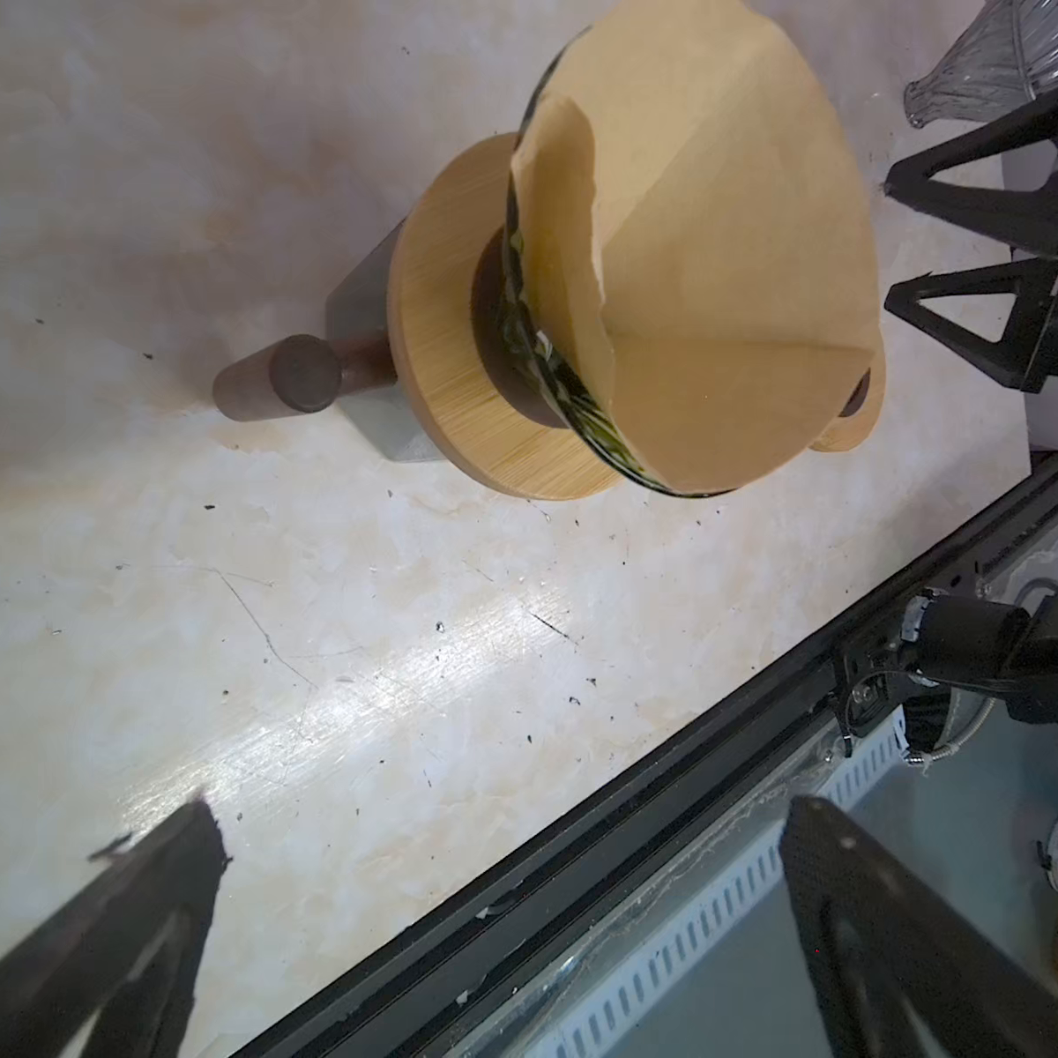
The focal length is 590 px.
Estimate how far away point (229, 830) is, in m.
0.235
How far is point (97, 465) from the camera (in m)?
0.210
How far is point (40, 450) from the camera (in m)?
0.202
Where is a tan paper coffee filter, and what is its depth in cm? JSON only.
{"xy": [697, 258], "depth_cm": 16.1}
